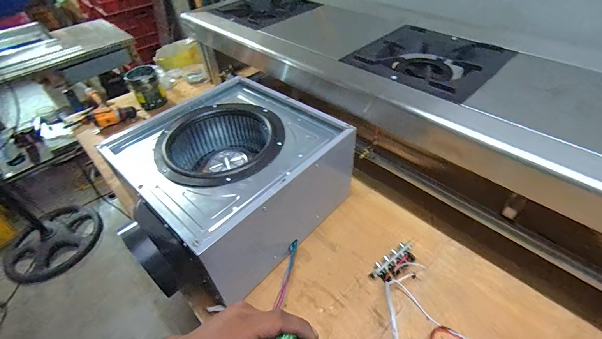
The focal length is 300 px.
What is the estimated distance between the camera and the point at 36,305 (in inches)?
54.76

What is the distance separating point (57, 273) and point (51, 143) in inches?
28.92

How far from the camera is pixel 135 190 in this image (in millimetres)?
543

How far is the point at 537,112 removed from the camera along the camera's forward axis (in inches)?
21.05

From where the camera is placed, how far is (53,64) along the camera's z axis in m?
1.468

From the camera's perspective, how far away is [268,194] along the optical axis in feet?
1.709

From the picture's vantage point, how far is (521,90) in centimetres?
57.2

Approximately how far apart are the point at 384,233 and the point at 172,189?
0.472 m

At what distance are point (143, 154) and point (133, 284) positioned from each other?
1049mm

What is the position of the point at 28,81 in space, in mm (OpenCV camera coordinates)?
(-1979, -641, 2149)

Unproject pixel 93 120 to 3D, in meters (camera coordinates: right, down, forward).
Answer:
(-0.704, -0.166, 1.004)

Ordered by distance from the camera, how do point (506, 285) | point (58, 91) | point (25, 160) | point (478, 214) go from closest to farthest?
1. point (506, 285)
2. point (478, 214)
3. point (25, 160)
4. point (58, 91)

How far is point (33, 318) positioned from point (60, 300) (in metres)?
0.117

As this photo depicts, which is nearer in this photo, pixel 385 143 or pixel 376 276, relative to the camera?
pixel 376 276

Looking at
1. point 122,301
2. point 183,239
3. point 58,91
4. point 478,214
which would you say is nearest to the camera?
point 183,239

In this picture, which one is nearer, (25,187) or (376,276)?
(376,276)

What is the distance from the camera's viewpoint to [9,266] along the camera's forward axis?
1.437m

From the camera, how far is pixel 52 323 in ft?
4.431

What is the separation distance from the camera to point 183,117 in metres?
0.726

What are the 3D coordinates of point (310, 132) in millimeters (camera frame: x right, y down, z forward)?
(22, -83, 660)

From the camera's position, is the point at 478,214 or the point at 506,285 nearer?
the point at 506,285

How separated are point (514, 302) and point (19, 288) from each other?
77.72 inches

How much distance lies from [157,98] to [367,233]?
889 mm
